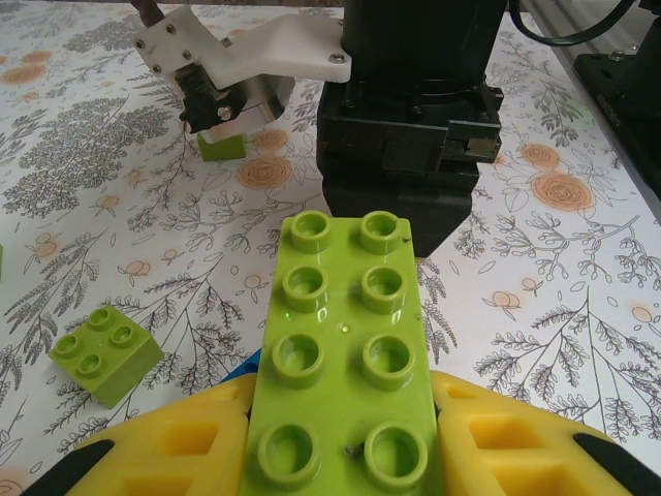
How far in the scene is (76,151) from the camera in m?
0.306

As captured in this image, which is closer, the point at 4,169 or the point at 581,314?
the point at 581,314

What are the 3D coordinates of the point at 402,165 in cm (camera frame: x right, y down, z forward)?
(2.4, -2.9, 13.9)

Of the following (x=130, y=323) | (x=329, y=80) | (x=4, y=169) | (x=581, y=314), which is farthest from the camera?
(x=4, y=169)

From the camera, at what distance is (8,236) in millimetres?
246

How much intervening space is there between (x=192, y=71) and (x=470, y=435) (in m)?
0.149

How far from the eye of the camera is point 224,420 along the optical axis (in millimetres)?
69

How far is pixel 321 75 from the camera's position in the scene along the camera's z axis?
143 millimetres

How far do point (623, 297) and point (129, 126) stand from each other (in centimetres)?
36.5

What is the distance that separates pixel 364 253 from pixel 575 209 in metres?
0.223

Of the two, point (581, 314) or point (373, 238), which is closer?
point (373, 238)

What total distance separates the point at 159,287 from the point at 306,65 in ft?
0.470

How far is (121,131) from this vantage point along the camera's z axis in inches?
12.73

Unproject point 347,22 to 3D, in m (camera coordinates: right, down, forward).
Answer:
(0.005, -0.080, 0.142)

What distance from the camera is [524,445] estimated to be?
70 mm

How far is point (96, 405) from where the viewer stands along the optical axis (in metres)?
0.176

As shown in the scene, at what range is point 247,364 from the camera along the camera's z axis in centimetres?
16.3
